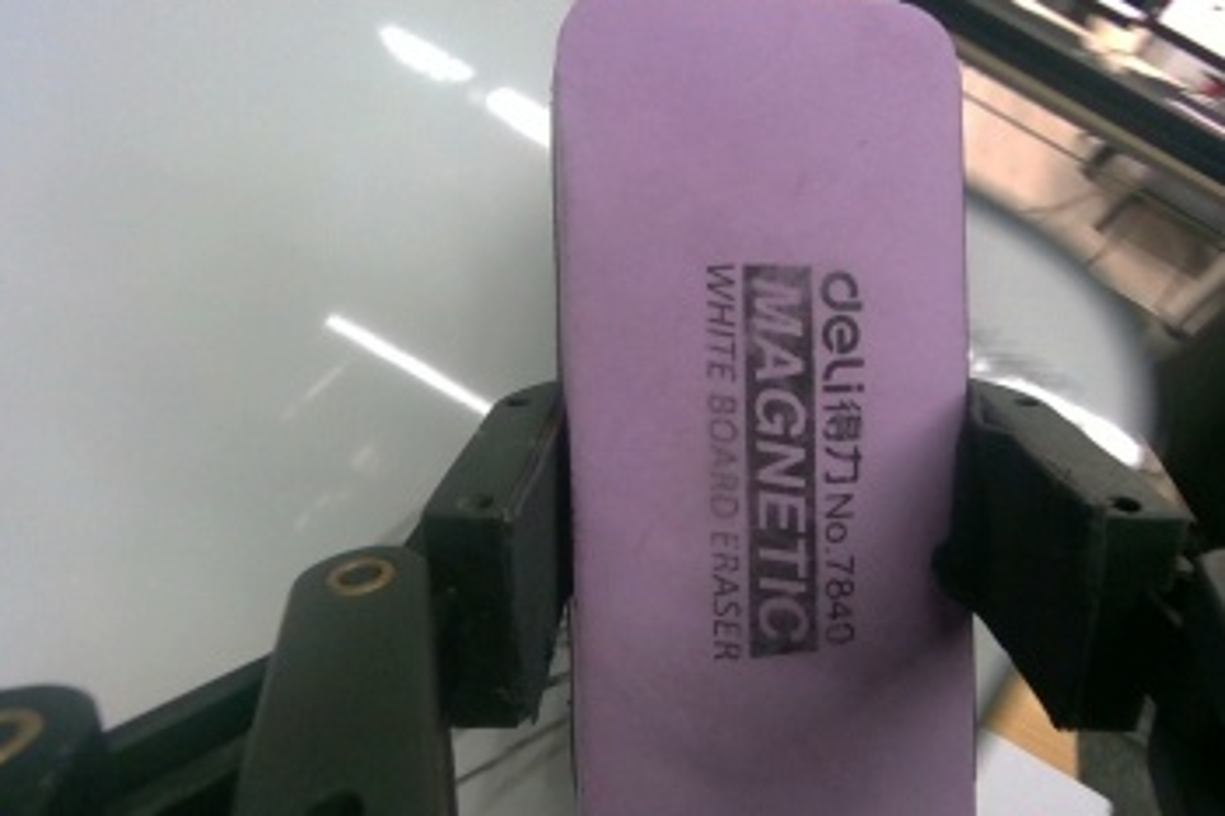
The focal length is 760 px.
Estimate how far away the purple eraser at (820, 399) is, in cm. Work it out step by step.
Actual span ≈ 4.7 cm
Endpoints: (570, 405), (965, 397)
Span in pixels = √((965 − 570)² + (405 − 397)²) = 395 px
Depth = focal length × actual span ÷ span in pixels = 760 × 4.7 ÷ 395 = 9.0 cm
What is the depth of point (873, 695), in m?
0.093
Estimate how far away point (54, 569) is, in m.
0.262
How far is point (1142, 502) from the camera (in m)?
0.070
